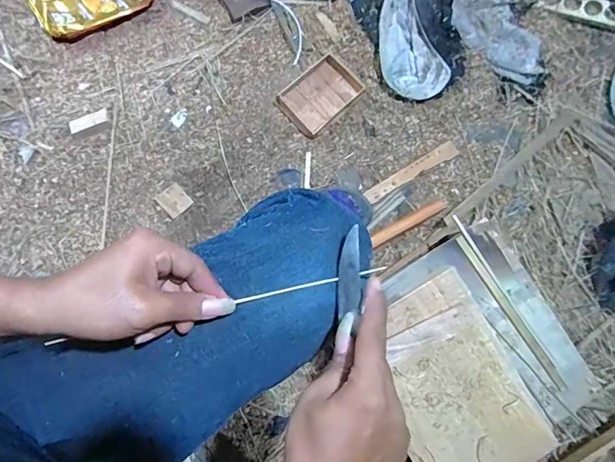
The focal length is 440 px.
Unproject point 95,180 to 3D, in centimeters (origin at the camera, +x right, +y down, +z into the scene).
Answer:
(-43.4, -10.2, 88.3)

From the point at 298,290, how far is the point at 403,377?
336 millimetres

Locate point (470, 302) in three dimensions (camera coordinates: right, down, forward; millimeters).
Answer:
(228, 100, 639)

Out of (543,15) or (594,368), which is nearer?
(594,368)

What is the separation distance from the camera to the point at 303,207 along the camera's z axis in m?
0.411

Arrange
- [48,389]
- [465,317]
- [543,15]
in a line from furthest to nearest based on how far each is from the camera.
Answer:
[543,15] → [465,317] → [48,389]

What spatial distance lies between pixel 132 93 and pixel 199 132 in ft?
0.592

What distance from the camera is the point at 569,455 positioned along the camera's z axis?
2.658 feet

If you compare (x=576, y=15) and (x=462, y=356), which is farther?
(x=576, y=15)

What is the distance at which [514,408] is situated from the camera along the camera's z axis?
0.633 m

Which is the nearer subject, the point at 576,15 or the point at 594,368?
the point at 594,368

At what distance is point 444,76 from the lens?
965 mm

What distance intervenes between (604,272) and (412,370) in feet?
1.709

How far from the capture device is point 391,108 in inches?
38.65

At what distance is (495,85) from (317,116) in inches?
15.34

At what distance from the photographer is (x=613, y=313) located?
905 millimetres

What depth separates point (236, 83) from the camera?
3.175 ft

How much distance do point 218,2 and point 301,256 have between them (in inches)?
33.54

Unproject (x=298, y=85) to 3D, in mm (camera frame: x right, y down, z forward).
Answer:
(-21, -313, 955)

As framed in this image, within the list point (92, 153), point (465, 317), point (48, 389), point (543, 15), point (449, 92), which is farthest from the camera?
point (543, 15)

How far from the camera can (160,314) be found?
31.4 centimetres

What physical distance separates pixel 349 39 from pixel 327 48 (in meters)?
0.053

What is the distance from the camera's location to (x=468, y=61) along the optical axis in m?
0.964
